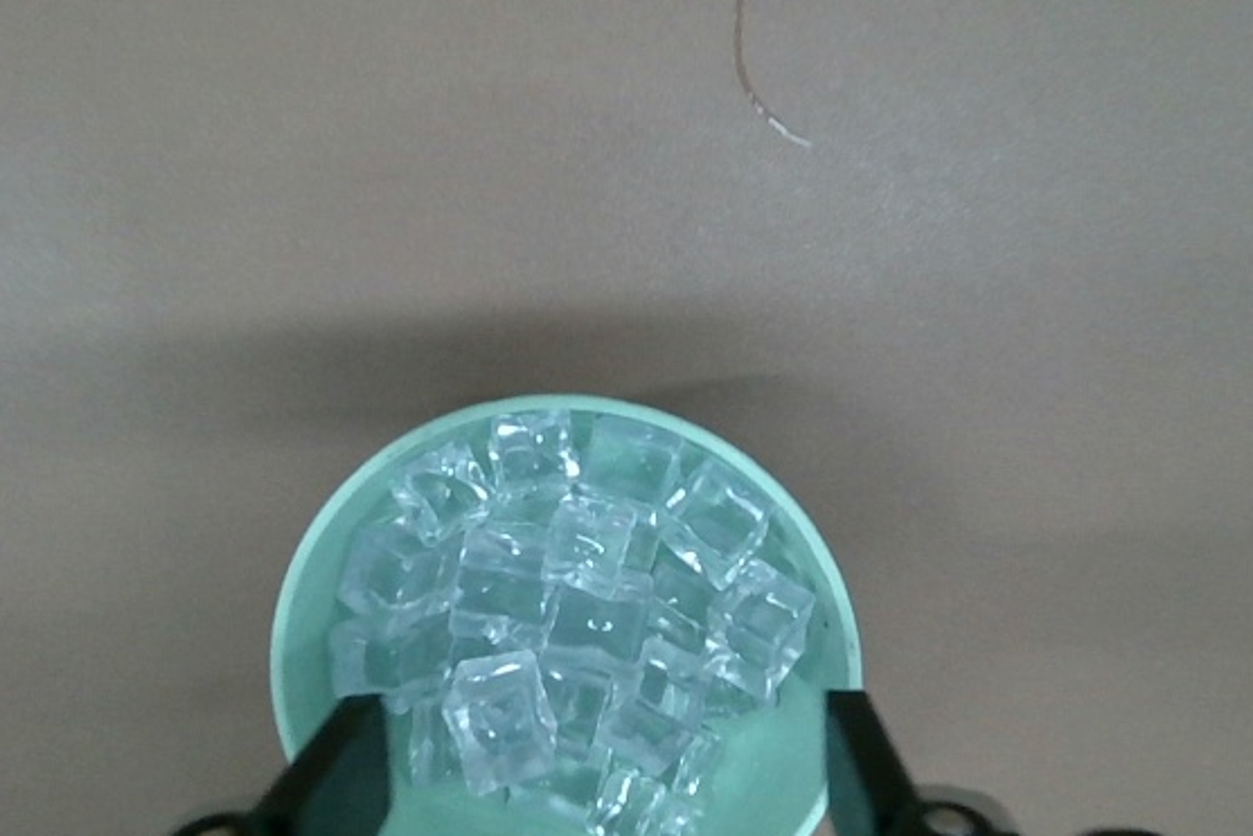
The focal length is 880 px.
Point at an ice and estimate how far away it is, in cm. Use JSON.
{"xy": [494, 704], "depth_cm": 21.6}
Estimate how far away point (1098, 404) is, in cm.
23.9
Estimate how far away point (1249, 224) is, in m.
0.23
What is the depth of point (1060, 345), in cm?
23.7
